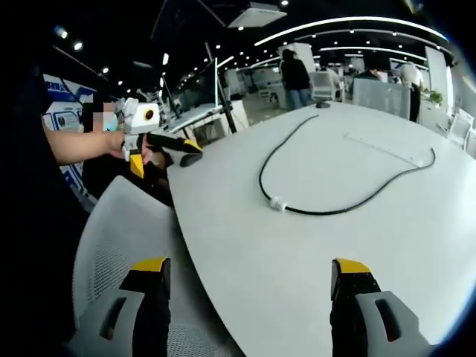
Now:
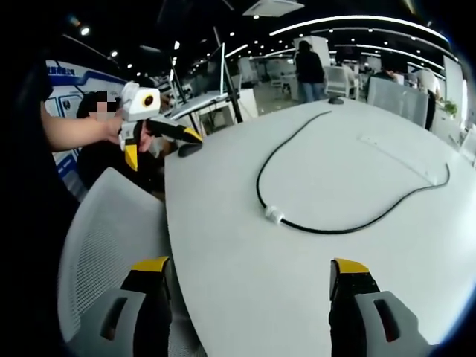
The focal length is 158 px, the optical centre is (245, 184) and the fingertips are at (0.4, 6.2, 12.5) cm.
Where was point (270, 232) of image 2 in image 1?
[275, 219]
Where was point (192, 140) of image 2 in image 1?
[192, 151]
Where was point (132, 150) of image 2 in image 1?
[138, 159]
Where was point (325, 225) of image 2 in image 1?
[323, 207]
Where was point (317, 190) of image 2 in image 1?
[312, 180]
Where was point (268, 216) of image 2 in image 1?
[273, 206]
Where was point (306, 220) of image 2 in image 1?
[306, 205]
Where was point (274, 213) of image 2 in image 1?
[279, 202]
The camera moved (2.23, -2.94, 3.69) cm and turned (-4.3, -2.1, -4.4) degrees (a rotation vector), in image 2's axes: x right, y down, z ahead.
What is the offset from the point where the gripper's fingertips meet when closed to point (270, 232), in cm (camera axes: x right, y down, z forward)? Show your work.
Match in image 1: (275, 219)
Lens distortion: small
Without the rotation = (275, 219) rotated by (4.3, 2.1, 4.4) degrees = (278, 209)
Shift in y = 209 - 232 = -23 px
Pixels from centre = 209 - 184 = 25 px
Depth = (focal length · move down - pixels from centre · move ahead) / shift = (158 · (-2.94) - 25 · 3.69) / (-23) = (-464.52 - 92.25) / (-23) = -556.77 / (-23) = 24.2 cm
Right of the camera ≈ 4.0 cm
Down from the camera ≈ 7.6 cm
From the fingertips = (right, down, depth) - fingertips = (4.0, 7.6, 24.2) - (0.4, 6.2, 12.5) = (3.6, 1.4, 11.7) cm
Between the fingers? no
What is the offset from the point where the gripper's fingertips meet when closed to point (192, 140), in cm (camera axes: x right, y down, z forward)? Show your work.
Match in image 1: (192, 151)
Lens distortion: small
Without the rotation = (192, 151) rotated by (4.3, 2.1, 4.4) degrees = (201, 135)
Shift in x = 201 - 192 = 9 px, too small to triangulate
Depth by eye ≈ 30.9 cm
Right of the camera ≈ -11.1 cm
Down from the camera ≈ -9.2 cm
From the fingertips = (right, down, depth) - fingertips = (-11.1, -9.2, 30.9) - (0.4, 6.2, 12.5) = (-11.5, -15.4, 18.4) cm
Between the fingers? no
